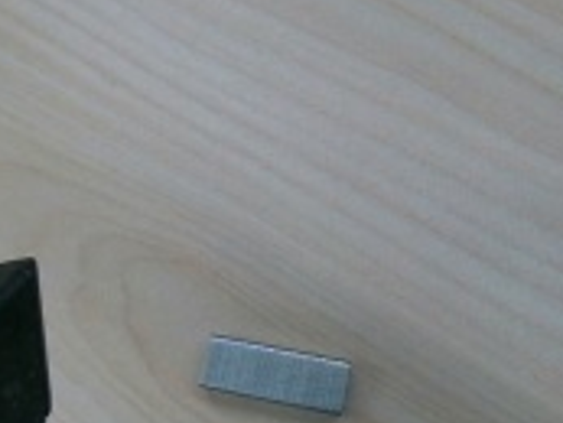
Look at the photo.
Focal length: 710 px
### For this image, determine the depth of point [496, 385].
17 centimetres

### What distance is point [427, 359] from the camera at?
17 centimetres

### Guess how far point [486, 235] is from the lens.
18 centimetres

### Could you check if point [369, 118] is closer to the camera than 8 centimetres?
no

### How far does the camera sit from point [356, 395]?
17 centimetres

